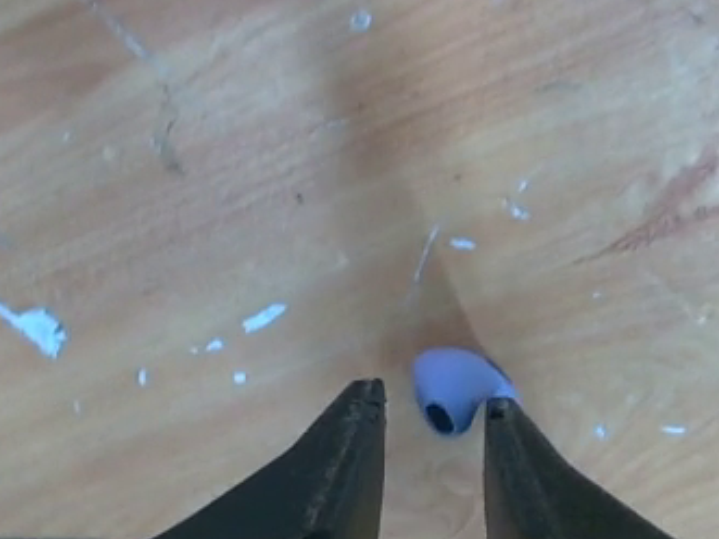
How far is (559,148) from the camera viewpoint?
13.8 cm

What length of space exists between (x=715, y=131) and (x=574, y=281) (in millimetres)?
34

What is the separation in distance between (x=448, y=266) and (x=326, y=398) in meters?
0.035

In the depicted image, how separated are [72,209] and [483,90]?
73 millimetres

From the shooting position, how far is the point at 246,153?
0.472 ft

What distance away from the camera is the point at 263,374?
158 millimetres

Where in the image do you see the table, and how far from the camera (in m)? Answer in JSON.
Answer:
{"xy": [702, 101], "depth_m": 0.133}

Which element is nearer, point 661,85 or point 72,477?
point 661,85

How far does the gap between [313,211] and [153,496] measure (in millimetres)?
69

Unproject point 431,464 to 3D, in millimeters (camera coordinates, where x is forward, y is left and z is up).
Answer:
(162, -14, -38)

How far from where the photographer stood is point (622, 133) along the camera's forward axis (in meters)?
0.136

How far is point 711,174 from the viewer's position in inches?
5.40

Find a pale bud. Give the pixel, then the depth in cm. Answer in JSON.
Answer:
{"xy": [455, 385], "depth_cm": 15.0}

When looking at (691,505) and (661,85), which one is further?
(691,505)

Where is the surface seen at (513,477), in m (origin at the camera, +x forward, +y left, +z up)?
(0.101, -0.019, -0.025)

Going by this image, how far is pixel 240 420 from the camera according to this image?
16.2cm

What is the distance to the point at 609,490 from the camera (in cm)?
16.0

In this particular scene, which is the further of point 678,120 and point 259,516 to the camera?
point 678,120

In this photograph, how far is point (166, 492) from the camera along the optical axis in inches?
6.69
